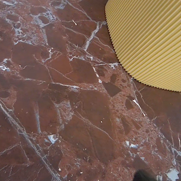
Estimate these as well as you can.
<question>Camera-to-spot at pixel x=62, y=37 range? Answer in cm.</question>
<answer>32.3</answer>
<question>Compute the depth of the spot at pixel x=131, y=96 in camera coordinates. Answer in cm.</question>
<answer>34.1</answer>
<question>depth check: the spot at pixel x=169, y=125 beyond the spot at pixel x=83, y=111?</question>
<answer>yes</answer>
